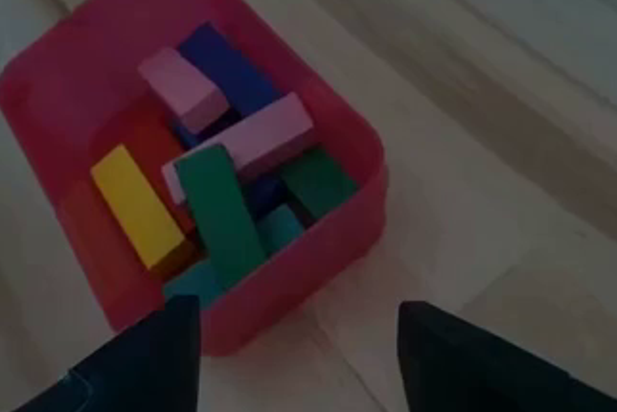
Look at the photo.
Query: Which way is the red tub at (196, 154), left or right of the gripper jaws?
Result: left
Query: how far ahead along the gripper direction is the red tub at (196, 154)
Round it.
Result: 0.18 metres
